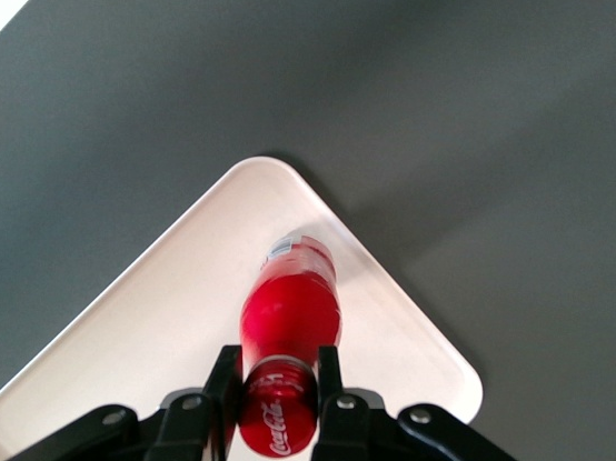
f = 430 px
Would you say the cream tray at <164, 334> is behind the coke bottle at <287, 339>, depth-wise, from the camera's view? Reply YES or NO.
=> YES
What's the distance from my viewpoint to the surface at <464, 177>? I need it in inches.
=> I'd estimate 12.1 inches.
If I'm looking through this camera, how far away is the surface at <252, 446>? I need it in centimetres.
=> Somewhere near 13.4 centimetres.
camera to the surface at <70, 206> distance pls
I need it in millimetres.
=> Estimated at 328 millimetres.
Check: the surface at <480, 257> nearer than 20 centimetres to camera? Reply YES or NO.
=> NO
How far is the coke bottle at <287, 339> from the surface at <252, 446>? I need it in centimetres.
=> I'd say 4.1 centimetres.
